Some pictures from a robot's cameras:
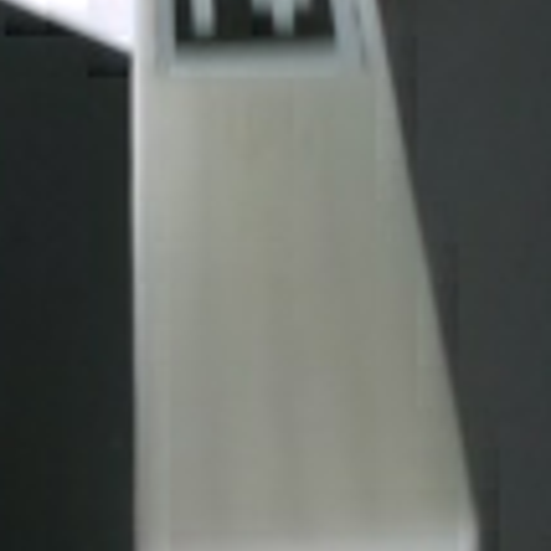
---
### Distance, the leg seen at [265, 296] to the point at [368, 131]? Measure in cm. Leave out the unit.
2

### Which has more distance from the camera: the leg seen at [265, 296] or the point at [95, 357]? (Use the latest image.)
point at [95, 357]

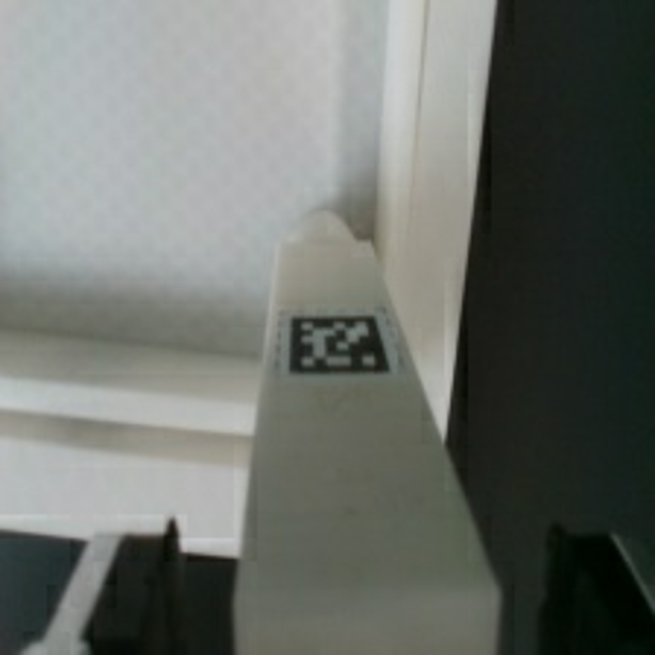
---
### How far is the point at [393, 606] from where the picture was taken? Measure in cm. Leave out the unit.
6

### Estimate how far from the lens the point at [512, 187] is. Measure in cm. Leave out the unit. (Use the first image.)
26

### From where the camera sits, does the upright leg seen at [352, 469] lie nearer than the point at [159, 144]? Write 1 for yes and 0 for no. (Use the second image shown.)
1

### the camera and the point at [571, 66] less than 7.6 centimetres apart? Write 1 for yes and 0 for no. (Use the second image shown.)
0

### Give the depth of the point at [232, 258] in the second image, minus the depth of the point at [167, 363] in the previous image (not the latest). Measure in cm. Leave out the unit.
9

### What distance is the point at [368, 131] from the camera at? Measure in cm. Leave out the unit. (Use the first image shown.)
10

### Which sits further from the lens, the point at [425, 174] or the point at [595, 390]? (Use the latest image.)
point at [595, 390]

